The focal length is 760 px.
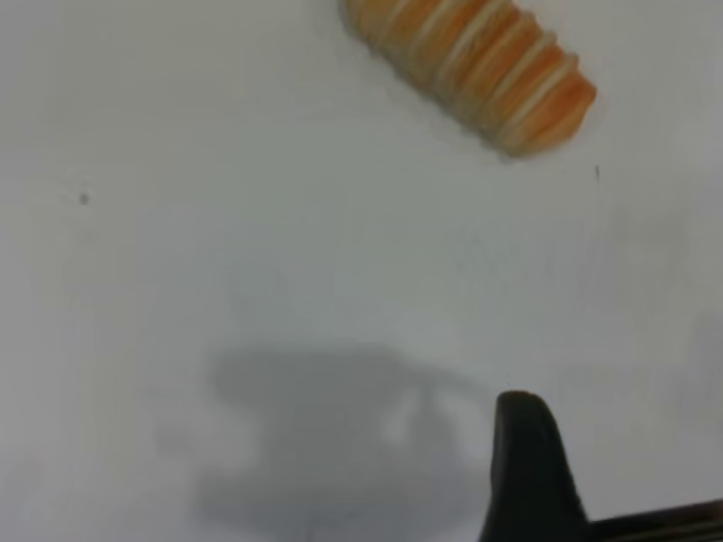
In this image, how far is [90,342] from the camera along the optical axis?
1.285ft

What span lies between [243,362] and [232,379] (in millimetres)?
10

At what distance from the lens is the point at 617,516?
15.45 inches

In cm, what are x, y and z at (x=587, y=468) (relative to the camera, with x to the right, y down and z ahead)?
(11.7, 10.2, 39.4)

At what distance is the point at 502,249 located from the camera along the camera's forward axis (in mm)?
405

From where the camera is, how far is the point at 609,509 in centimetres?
39.2

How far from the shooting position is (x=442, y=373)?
396mm

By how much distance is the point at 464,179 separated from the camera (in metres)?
0.408

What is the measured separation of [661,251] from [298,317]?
0.648 feet

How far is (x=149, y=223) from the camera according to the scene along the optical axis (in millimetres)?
400

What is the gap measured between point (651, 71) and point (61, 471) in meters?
0.374

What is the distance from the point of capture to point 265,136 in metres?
0.407

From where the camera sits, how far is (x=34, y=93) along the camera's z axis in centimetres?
40.5

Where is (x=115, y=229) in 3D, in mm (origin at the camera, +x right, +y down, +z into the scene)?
(-127, -21, 399)

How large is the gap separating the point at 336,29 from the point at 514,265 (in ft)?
0.525

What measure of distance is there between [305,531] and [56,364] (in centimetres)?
15.0

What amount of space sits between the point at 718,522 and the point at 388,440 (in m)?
0.177

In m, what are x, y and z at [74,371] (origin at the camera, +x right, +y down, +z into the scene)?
(-0.144, 0.050, 0.390)
